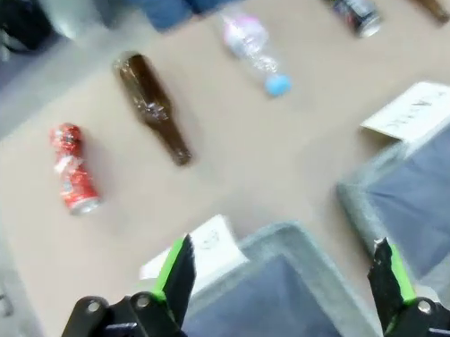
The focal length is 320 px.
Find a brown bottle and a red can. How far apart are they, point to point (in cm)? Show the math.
Brown bottle: at (145, 91), depth ≈ 42.8 cm
Red can: at (79, 194), depth ≈ 39.8 cm
Offset in the image plane ≈ 16.8 cm
Depth offset = 42.8 - 39.8 = 3.0 cm
Distance = √(offset in the image plane² + depth offset²) = √(16.8² + 3.0²) = 17.1 cm
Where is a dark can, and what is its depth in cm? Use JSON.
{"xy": [350, 2], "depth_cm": 45.9}
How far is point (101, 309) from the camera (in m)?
0.09
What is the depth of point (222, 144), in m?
0.46
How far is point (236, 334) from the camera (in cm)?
39.6
